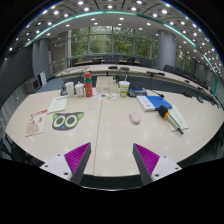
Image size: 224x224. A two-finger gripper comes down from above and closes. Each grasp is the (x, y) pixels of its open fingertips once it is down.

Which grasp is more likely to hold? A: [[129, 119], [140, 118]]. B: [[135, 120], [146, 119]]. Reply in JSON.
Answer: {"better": "A", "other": "finger_hits_object"}

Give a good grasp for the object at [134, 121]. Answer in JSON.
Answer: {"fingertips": [[127, 117], [139, 115]]}

